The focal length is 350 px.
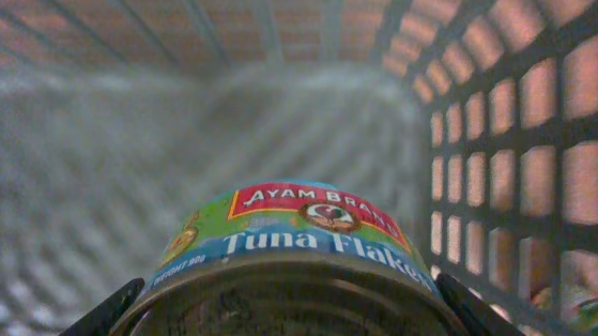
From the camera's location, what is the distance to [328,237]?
0.068 m

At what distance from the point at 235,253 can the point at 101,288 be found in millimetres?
256

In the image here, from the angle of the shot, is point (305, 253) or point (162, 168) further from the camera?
point (162, 168)

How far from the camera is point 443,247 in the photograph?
0.216 m

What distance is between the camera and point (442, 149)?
21.7cm

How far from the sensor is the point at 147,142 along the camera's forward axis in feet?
0.866

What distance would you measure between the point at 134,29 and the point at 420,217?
220mm

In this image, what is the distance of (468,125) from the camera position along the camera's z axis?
7.28 inches

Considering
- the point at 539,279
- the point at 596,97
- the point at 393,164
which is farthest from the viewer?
the point at 393,164

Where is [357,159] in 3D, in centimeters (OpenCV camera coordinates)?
(4.3, -0.6, 25.5)

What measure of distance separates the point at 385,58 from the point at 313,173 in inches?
3.67

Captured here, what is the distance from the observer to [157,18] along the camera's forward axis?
19.4 cm

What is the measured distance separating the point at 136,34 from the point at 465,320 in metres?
0.221

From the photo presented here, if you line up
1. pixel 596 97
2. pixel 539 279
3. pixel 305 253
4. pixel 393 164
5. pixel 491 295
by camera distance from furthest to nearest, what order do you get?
pixel 393 164
pixel 491 295
pixel 539 279
pixel 596 97
pixel 305 253

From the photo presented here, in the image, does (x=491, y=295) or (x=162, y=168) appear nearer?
(x=491, y=295)

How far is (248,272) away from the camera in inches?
2.41

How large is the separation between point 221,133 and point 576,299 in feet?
0.724

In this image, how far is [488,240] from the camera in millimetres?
167

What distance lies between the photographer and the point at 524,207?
0.461 ft

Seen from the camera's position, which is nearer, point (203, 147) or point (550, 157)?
point (550, 157)

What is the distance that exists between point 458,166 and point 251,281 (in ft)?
0.551

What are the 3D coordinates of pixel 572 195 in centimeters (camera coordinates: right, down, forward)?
(9.2, 0.9, 11.6)

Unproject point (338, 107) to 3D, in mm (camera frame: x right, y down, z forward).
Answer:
(29, -44, 255)
